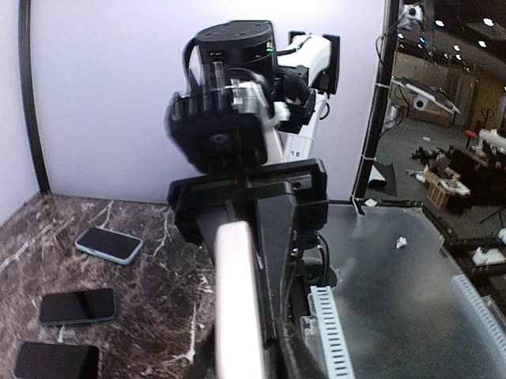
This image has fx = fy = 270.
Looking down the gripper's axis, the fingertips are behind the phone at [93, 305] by 208 mm.
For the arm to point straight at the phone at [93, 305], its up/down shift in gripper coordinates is 250 mm down.
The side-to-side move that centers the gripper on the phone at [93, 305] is 266 mm left.
